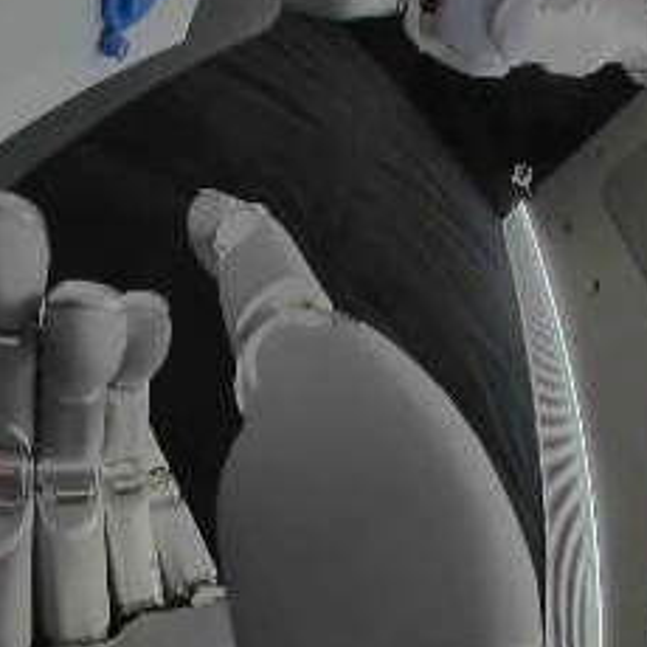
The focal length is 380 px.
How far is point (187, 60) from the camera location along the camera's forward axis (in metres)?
0.452

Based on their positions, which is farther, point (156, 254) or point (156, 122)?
point (156, 122)

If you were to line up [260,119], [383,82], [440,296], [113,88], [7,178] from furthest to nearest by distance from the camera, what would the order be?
[383,82], [440,296], [260,119], [113,88], [7,178]

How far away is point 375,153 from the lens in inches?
71.14

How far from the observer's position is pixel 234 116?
120.4cm

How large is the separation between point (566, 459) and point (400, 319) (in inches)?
44.93

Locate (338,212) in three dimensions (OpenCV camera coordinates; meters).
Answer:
(0.060, -0.311, 1.330)

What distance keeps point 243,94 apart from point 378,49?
77.98 inches

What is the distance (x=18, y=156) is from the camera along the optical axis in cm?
22.6

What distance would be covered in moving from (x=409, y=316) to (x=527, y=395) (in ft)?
3.342

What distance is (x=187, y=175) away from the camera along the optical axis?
3.087 ft

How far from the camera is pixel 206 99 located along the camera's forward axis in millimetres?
1157

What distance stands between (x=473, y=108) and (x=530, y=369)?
166.8 cm

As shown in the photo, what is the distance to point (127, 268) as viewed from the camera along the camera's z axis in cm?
71.3

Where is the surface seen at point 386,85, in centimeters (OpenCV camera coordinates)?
(50.0, -135.5, 258.6)

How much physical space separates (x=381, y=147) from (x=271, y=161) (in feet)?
2.872

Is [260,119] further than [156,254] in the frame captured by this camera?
Yes

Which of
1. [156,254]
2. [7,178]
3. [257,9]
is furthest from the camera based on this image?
[156,254]

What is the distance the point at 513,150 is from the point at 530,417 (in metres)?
1.870

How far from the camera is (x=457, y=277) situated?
5.948 ft

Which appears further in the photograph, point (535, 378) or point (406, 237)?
point (535, 378)

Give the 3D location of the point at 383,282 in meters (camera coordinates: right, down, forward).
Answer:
(0.209, -0.113, 1.316)

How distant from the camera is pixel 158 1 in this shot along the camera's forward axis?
0.944ft
